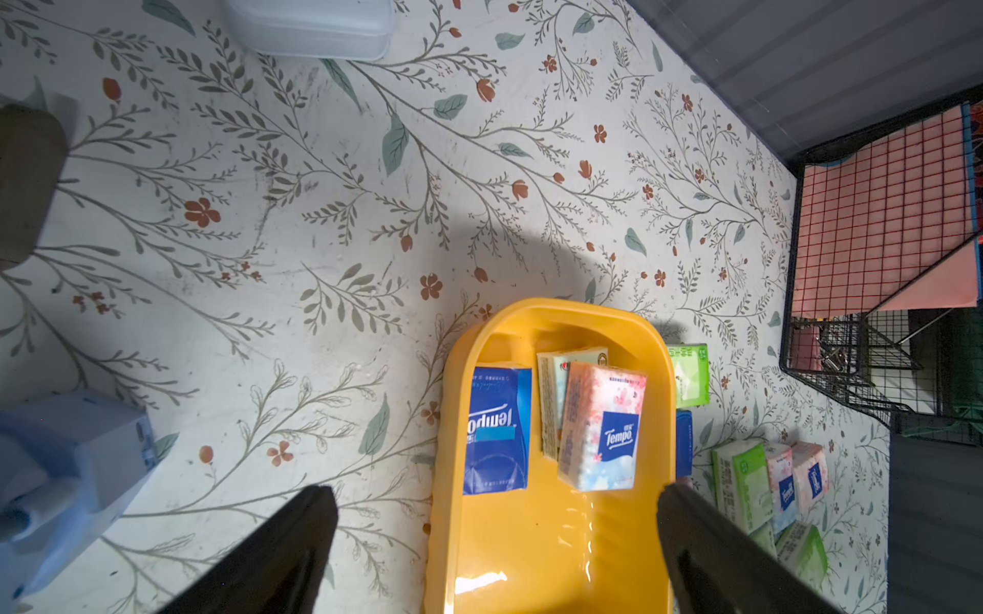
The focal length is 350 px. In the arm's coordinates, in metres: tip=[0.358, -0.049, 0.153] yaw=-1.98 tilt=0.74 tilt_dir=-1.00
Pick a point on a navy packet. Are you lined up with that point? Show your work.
Navy packet: at (499, 414)
Where the gripper would land if it went straight down: (393, 420)
Gap right in the picture ~ 0.057 m
Gap up in the picture ~ 0.003 m
Picture right, in the arm's axes = (cos(yaw), sin(yaw)) = (cos(-1.98), sin(-1.98)) = (-0.398, -0.917)
Picture up, in the arm's axes = (-sin(yaw), cos(yaw)) = (0.917, -0.398)
Move = gap right * picture right + gap up * picture up = 0.057 * (-0.398, -0.917) + 0.003 * (0.917, -0.398) = (-0.020, -0.053) m
Target = tip + move = (0.358, -0.049) + (-0.020, -0.053) = (0.338, -0.102) m
Length of the move = sqrt((-0.020)**2 + (-0.053)**2) = 0.057 m
Lined up (within 0.02 m)? 0.057 >= 0.02, so no
